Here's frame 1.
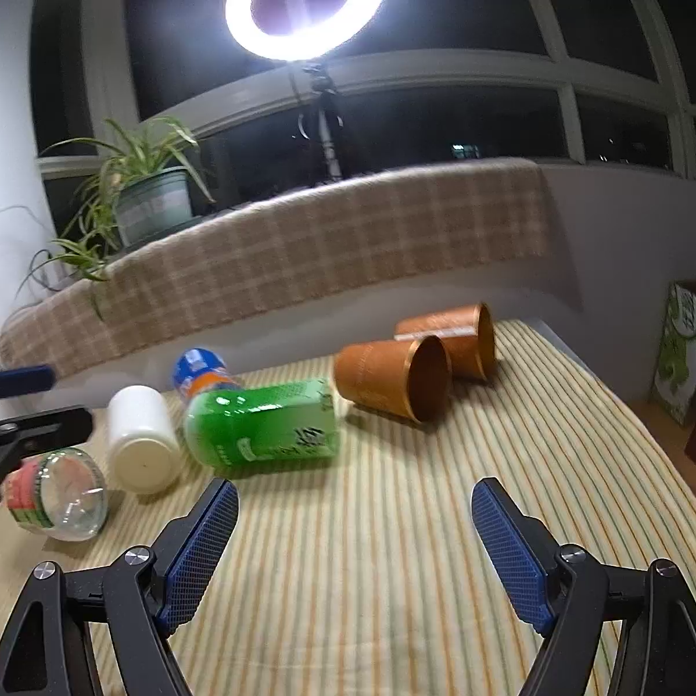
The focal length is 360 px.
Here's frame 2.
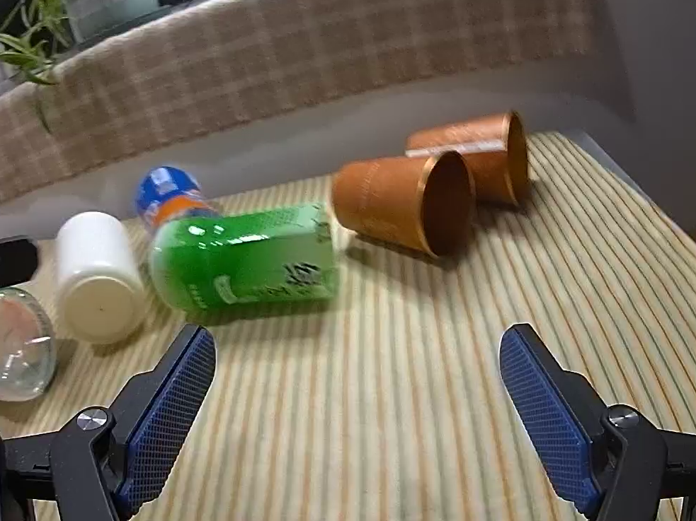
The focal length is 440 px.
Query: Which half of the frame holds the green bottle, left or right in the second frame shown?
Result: left
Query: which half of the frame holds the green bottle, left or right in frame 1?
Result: left
